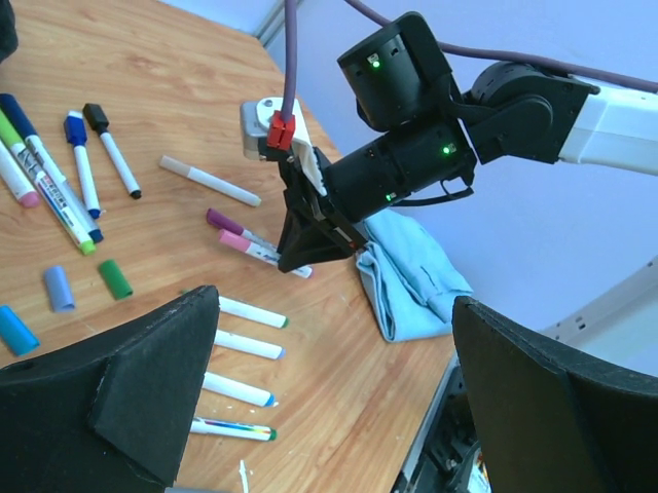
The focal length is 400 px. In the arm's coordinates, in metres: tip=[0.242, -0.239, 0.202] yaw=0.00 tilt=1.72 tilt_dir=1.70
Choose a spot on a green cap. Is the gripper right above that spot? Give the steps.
Green cap: at (110, 272)
Spot straight below the gripper: (122, 462)
Error right in the picture ≈ -0.065 m
Error up in the picture ≈ 0.114 m
Picture right, in the arm's axes = (cos(yaw), sin(yaw)) = (cos(0.00), sin(0.00)) = (1.000, 0.000)
Picture up, in the arm's axes = (-sin(yaw), cos(yaw)) = (0.000, 1.000)
Move = error right × picture right + error up × picture up = -0.065 × (1.000, 0.000) + 0.114 × (0.000, 1.000) = (-0.065, 0.114) m
Goal = tip + move = (0.242, -0.239) + (-0.065, 0.114) = (0.177, -0.125) m
Length of the move = √((-0.065)² + 0.114²) = 0.131 m
Lined up (within 0.02 m)? 0.131 ≥ 0.02, so no
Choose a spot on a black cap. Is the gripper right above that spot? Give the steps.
Black cap: at (93, 112)
Spot straight below the gripper: (122, 462)
Error right in the picture ≈ -0.155 m
Error up in the picture ≈ 0.258 m
Picture right, in the arm's axes = (cos(yaw), sin(yaw)) = (cos(0.00), sin(0.00)) = (1.000, 0.000)
Picture up, in the arm's axes = (-sin(yaw), cos(yaw)) = (0.000, 1.000)
Move = error right × picture right + error up × picture up = -0.155 × (1.000, 0.000) + 0.258 × (0.000, 1.000) = (-0.155, 0.258) m
Goal = tip + move = (0.242, -0.239) + (-0.155, 0.258) = (0.087, 0.019) m
Length of the move = √((-0.155)² + 0.258²) = 0.301 m
Lined up (within 0.02 m)? 0.301 ≥ 0.02, so no
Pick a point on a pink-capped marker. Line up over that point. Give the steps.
Pink-capped marker: at (229, 238)
Spot straight below the gripper: (122, 462)
Error right in the picture ≈ 0.006 m
Error up in the picture ≈ 0.197 m
Picture right, in the arm's axes = (cos(yaw), sin(yaw)) = (cos(0.00), sin(0.00)) = (1.000, 0.000)
Picture up, in the arm's axes = (-sin(yaw), cos(yaw)) = (0.000, 1.000)
Move = error right × picture right + error up × picture up = 0.006 × (1.000, 0.000) + 0.197 × (0.000, 1.000) = (0.006, 0.197) m
Goal = tip + move = (0.242, -0.239) + (0.006, 0.197) = (0.248, -0.042) m
Length of the move = √(0.006² + 0.197²) = 0.197 m
Already lined up (within 0.02 m)? 0.197 ≥ 0.02, so no
